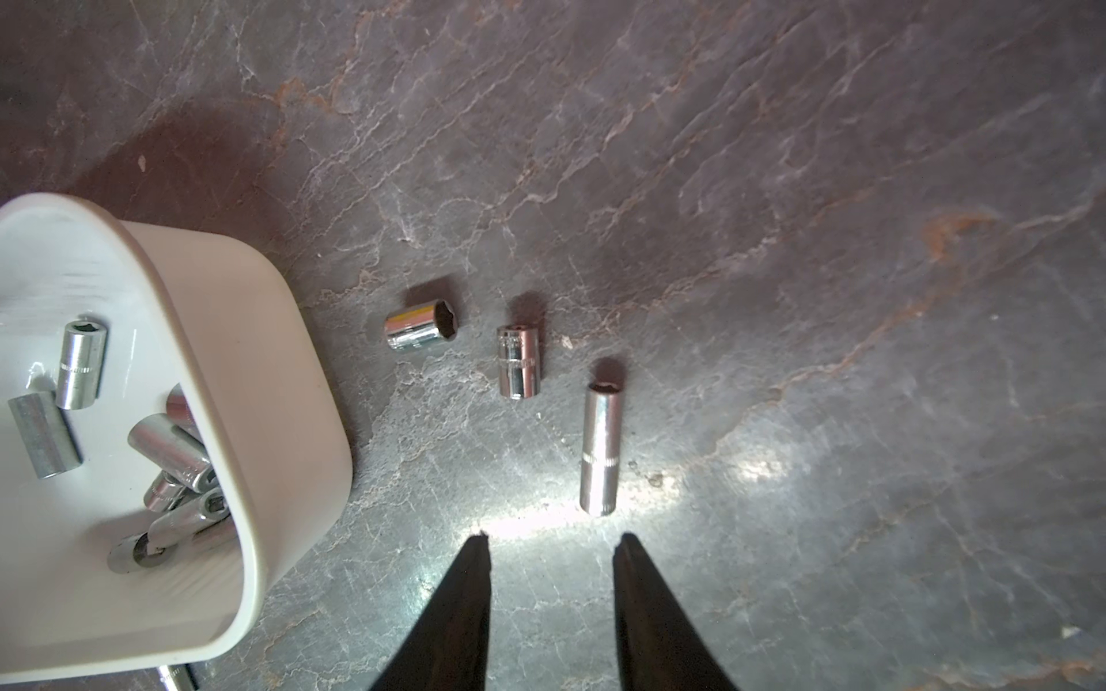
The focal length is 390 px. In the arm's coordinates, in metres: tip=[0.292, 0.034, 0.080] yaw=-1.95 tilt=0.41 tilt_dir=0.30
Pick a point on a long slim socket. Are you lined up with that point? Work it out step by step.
Long slim socket: at (605, 394)
Spot straight below the gripper: (588, 455)
Offset right in the picture ≈ 0.007 m
Offset up in the picture ≈ 0.024 m
Picture right, in the arm's axes = (cos(yaw), sin(yaw)) = (cos(-1.95), sin(-1.95)) = (-0.370, -0.929)
Picture up, in the arm's axes = (-sin(yaw), cos(yaw)) = (0.929, -0.370)
Move = offset right × picture right + offset up × picture up = 0.007 × (-0.370, -0.929) + 0.024 × (0.929, -0.370) = (0.020, -0.015) m
Target = tip + move = (0.292, 0.034) + (0.020, -0.015) = (0.312, 0.019) m
Distance to move = √(0.020² + (-0.015)²) = 0.025 m
Lined up (within 0.02 m)? 0.025 ≥ 0.02, so no
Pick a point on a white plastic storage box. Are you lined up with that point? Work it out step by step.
White plastic storage box: at (186, 277)
Spot straight below the gripper: (588, 455)
Offset right in the picture ≈ -0.135 m
Offset up in the picture ≈ 0.063 m
Picture right, in the arm's axes = (cos(yaw), sin(yaw)) = (cos(-1.95), sin(-1.95)) = (-0.370, -0.929)
Picture up, in the arm's axes = (-sin(yaw), cos(yaw)) = (0.929, -0.370)
Move = offset right × picture right + offset up × picture up = -0.135 × (-0.370, -0.929) + 0.063 × (0.929, -0.370) = (0.108, 0.102) m
Target = tip + move = (0.292, 0.034) + (0.108, 0.102) = (0.400, 0.136) m
Distance to move = √(0.108² + 0.102²) = 0.149 m
Lined up (within 0.02 m)? 0.149 ≥ 0.02, so no
